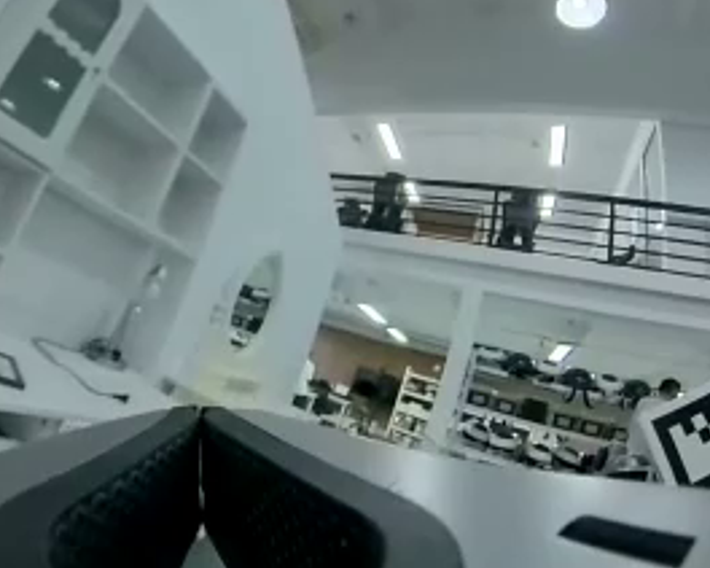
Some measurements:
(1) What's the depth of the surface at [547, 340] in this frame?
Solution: 191.9 inches
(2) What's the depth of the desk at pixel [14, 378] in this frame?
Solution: 26.0 inches
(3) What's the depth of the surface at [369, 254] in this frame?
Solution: 196.4 inches
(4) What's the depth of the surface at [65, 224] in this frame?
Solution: 43.1 inches
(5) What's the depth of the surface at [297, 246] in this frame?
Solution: 103.6 inches
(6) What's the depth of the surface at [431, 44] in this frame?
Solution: 206.9 inches
